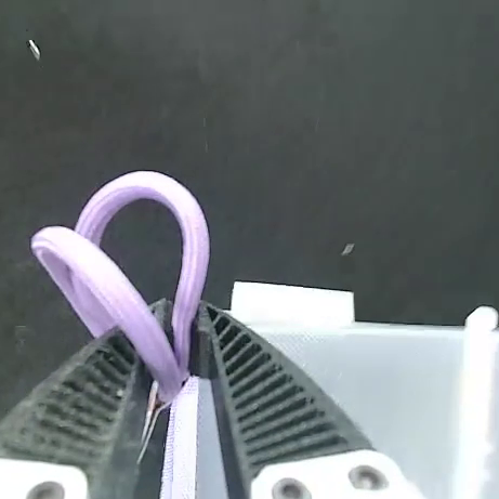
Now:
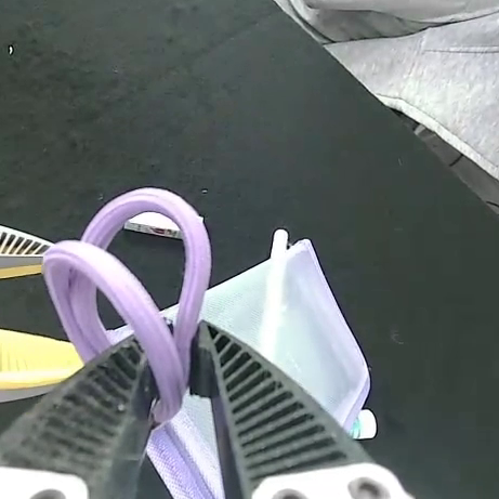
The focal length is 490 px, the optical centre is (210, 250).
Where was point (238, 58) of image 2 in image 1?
[396, 36]
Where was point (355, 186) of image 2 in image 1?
out of view
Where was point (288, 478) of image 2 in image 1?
on the gripper
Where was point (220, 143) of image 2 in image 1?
[374, 192]
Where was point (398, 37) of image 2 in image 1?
out of view
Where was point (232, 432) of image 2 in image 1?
on the gripper
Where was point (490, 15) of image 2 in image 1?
out of view
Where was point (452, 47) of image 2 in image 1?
out of view
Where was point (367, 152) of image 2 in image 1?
out of view
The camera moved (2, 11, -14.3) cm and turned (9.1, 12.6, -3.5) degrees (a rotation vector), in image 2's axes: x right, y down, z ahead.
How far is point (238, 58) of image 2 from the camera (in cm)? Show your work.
In image 1: (396, 36)
Lens distortion: small
With the camera's turn undone = (396, 36) rotated by (-9.1, -12.6, 3.5) degrees = (283, 140)
Shift in y = 140 − 58 = 82 px
Pixels from centre = 140 − 250 = -110 px
Depth = (focal length × move down − pixels from centre × move ahead) / shift = (490 × 11 − (-110) × (-14.3)) / 82 = (5390 − 1573) / 82 = 3817 / 82 = 46.5 cm
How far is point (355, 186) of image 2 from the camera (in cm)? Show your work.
In image 1: out of view, so can't triangulate
Estimated depth ≈ 44.1 cm
